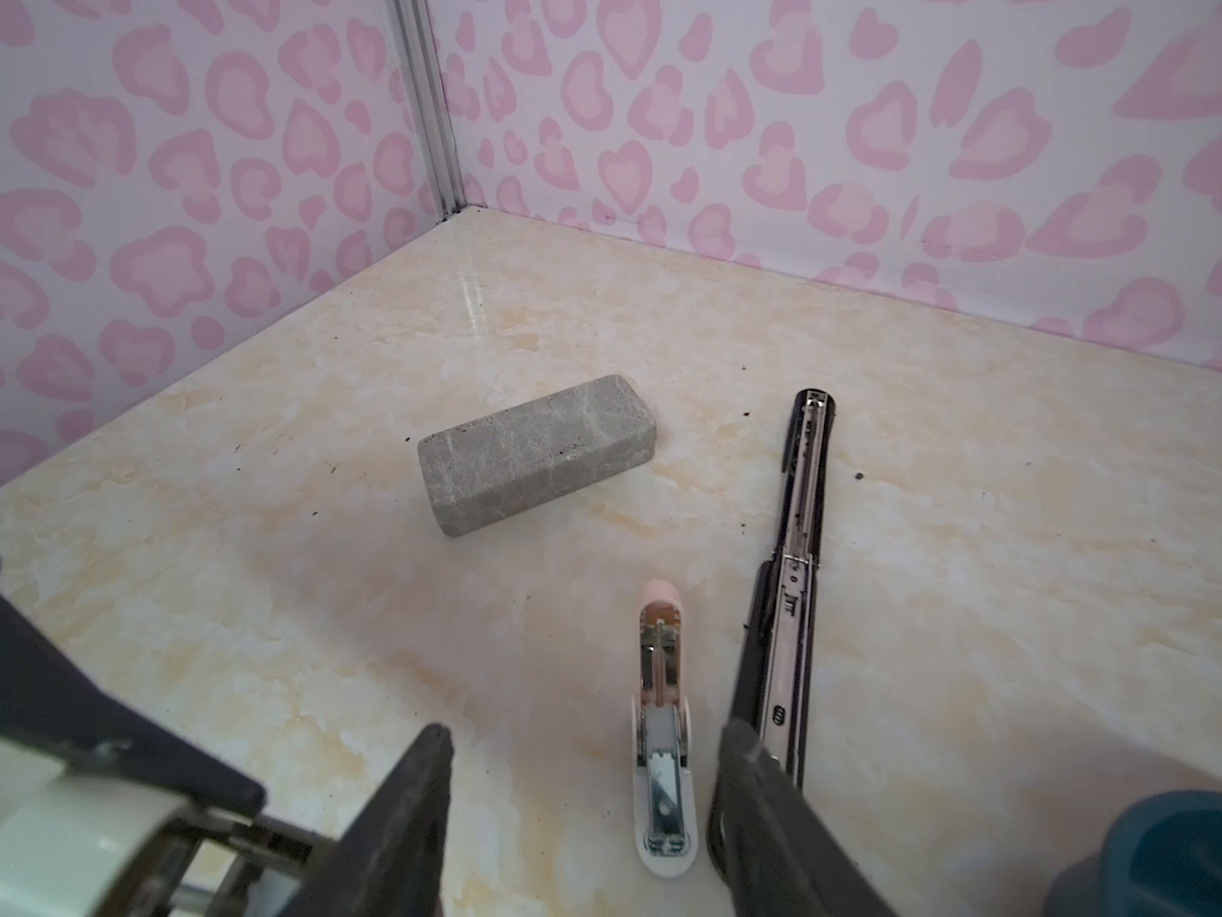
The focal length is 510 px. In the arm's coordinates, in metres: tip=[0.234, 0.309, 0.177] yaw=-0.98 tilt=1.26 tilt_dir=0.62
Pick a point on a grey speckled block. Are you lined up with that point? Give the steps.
Grey speckled block: pixel (511, 460)
Going straight down, the gripper lands at: (613, 897)
Error right in the image ≈ -0.057 m
Error up in the image ≈ 0.210 m
Image right, in the arm's axes = (cos(yaw), sin(yaw)) = (cos(-0.98), sin(-0.98)) = (0.557, -0.830)
Image up, in the arm's axes = (-sin(yaw), cos(yaw)) = (0.830, 0.557)
Move = error right * image right + error up * image up = -0.057 * (0.557, -0.830) + 0.210 * (0.830, 0.557) = (0.143, 0.164) m
Goal = tip + move = (0.234, 0.309) + (0.143, 0.164) = (0.377, 0.473) m
Distance to move = sqrt(0.143^2 + 0.164^2) = 0.218 m
Lined up (within 0.02 m)? 0.218 >= 0.02, so no
